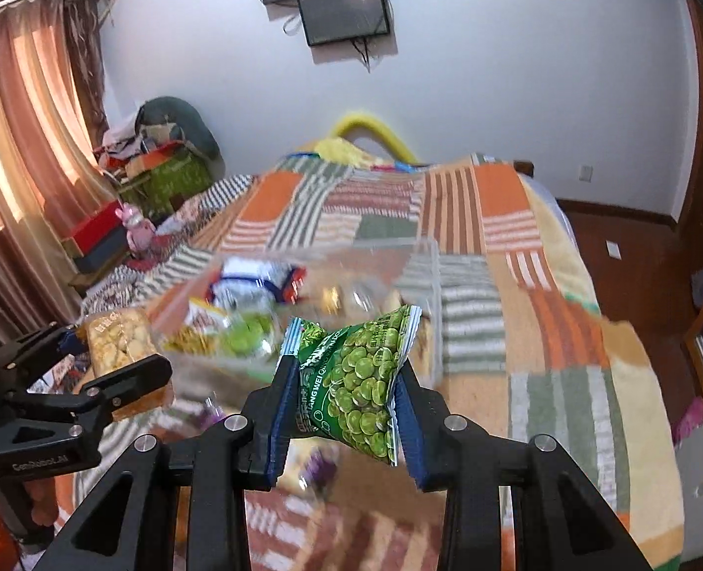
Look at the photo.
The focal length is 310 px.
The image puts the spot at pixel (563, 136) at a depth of one hundred seventeen centimetres.
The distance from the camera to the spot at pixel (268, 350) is twenty-two centimetres.
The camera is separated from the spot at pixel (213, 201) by one hundred six centimetres.
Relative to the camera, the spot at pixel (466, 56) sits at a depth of one hundred five centimetres.
